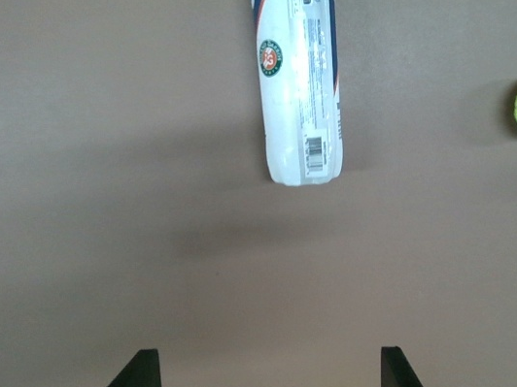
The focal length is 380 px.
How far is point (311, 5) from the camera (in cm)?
31.4
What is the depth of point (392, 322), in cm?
48.0
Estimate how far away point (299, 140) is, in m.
0.342
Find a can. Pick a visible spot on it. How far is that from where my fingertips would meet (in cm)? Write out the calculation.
Where the fingertips would meet: pixel (270, 353), depth ≈ 16.4 cm
Can: pixel (301, 99), depth ≈ 33.2 cm
Ahead = object depth - fingertip depth = 33.2 - 16.4 = 16.8 cm
Right of the fingertips ≈ 1.6 cm
Down from the fingertips ≈ -16.4 cm
Total distance = √(ahead² + right² + down²) = √(16.8² + 1.6² + (-16.4)²) = 23.5 cm
